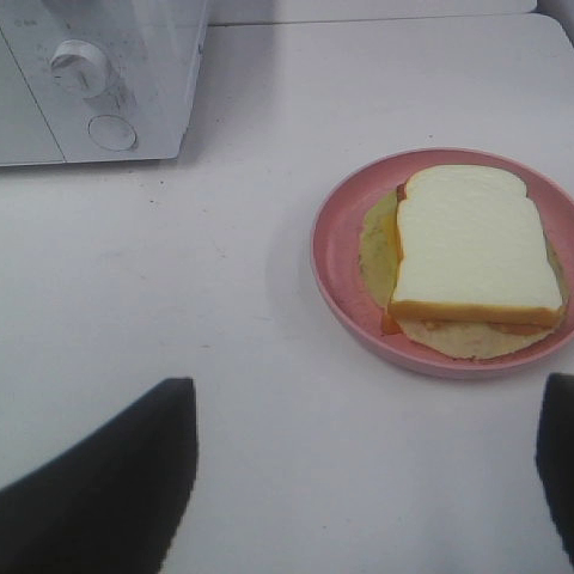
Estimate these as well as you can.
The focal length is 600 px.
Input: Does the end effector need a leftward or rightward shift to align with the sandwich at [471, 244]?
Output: Right, judging by the image.
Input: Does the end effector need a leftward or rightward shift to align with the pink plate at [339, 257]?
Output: Left, judging by the image.
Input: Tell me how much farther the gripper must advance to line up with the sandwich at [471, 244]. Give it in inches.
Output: 10.9 in ahead.
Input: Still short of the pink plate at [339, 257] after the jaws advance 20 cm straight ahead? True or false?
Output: true
